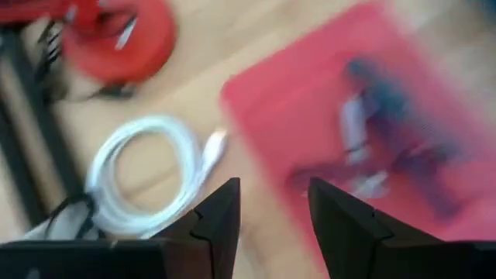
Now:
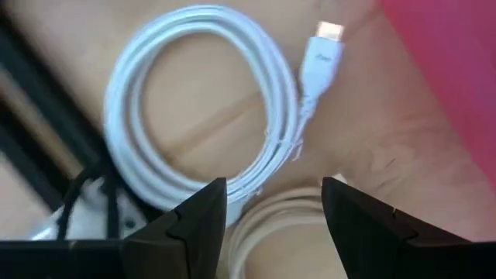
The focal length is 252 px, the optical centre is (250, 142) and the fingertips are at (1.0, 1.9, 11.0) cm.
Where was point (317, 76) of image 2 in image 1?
[210, 155]
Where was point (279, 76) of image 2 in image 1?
[191, 155]
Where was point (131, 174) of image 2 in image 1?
[102, 204]
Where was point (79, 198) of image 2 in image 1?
[61, 215]
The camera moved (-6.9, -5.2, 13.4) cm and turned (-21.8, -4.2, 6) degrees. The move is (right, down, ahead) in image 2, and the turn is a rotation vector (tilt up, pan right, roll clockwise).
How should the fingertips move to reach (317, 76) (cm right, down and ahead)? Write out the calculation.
Match in image 1: (210, 155)
Lens distortion: small
With the camera's turn undone = (210, 155) rotated by (21.8, 4.2, -6) degrees = (224, 60)
Disparity in x = 224 - 317 = -93 px
Pixels from centre = 224 - 250 = -26 px
Depth = (focal length × move right - pixels from centre × move ahead) / disparity = (252 × (-6.9) - (-26) × 13.4) / (-93) = (-1738.8 - (-348.4)) / (-93) = -1390.4 / (-93) = 15.0 cm
Right of the camera = (x - centre x) × depth / focal length = (317 - 250) × 15.0 / 252 = 4.0 cm
Down from the camera = (y - centre y) × depth / focal length = (76 - 142) × 15.0 / 252 = -3.9 cm
From the fingertips = (right, down, depth) - fingertips = (4.0, -3.9, 15.0) - (1.0, 1.9, 11.0) = (3.0, -5.8, 4.0) cm
Would closing now pinch that exact spot? no
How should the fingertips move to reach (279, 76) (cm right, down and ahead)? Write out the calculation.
Match in image 1: (191, 155)
Lens distortion: small
With the camera's turn undone = (191, 155) rotated by (21.8, 4.2, -6) degrees = (204, 62)
Disparity in x = 204 - 279 = -75 px
Pixels from centre = 204 - 250 = -46 px
Depth = (focal length × move right - pixels from centre × move ahead) / disparity = (252 × (-6.9) - (-46) × 13.4) / (-75) = (-1738.8 - (-616.4)) / (-75) = -1122.4 / (-75) = 15.0 cm
Right of the camera = (x - centre x) × depth / focal length = (279 - 250) × 15.0 / 252 = 1.7 cm
Down from the camera = (y - centre y) × depth / focal length = (76 - 142) × 15.0 / 252 = -3.9 cm
From the fingertips = (right, down, depth) - fingertips = (1.7, -3.9, 15.0) - (1.0, 1.9, 11.0) = (0.7, -5.8, 4.0) cm
Would closing now pinch that exact spot? no
